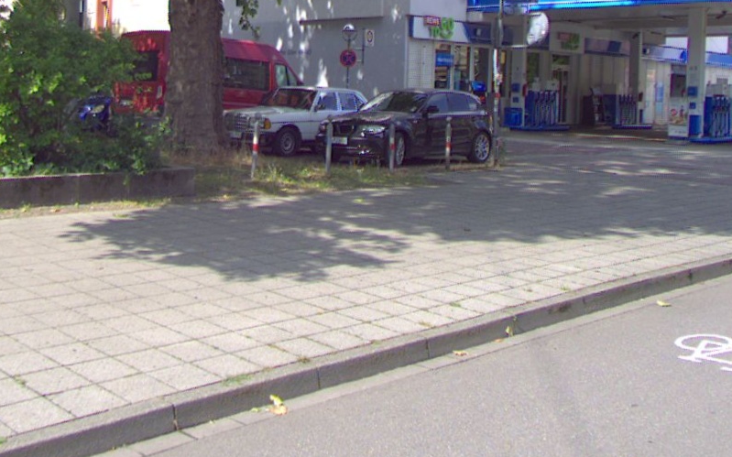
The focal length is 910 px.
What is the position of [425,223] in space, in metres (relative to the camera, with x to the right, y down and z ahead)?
(0.60, -0.06, 9.97)

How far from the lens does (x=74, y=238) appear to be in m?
7.67

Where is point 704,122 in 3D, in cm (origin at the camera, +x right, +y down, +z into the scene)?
(1080, -345, 3192)

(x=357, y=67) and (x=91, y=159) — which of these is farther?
(x=357, y=67)

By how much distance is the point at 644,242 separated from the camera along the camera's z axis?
32.8 feet

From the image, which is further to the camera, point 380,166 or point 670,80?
point 670,80

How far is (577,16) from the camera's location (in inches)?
1408

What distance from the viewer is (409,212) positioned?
425 inches

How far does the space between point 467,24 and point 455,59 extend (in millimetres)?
1438

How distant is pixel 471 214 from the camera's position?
35.7 feet

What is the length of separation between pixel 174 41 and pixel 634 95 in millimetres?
32436

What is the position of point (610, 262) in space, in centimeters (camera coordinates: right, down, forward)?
(209, 25, 866)

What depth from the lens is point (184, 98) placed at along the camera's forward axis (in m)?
14.3

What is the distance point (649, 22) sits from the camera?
40.3 meters

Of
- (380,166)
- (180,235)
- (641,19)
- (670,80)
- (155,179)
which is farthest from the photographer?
(670,80)

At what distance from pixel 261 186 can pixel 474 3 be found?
2366 centimetres

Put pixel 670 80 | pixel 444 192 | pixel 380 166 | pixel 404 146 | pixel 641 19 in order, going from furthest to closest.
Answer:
pixel 670 80 → pixel 641 19 → pixel 404 146 → pixel 380 166 → pixel 444 192

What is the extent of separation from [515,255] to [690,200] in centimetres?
636

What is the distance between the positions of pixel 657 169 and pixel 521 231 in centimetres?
1006

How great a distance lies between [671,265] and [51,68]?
6.30 meters

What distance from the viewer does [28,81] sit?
924cm

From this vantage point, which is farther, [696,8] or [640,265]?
[696,8]

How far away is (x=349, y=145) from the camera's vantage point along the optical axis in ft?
54.5
